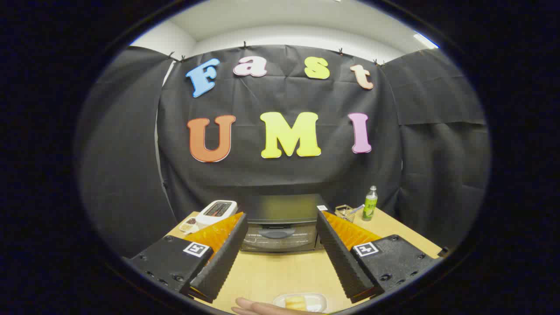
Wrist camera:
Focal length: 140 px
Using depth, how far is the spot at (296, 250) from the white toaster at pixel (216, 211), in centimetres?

Straight line: 32.5 centimetres.

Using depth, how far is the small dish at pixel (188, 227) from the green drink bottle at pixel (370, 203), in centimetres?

Straight line: 83.0 centimetres.

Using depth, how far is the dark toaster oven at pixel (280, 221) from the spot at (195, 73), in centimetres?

Straight line: 117.5 centimetres.

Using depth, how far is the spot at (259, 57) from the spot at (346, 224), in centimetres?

Straight line: 114.7 centimetres.

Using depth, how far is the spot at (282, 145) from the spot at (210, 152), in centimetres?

Straight line: 40.4 centimetres.

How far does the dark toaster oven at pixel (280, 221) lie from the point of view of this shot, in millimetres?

Maybe 367 millimetres.

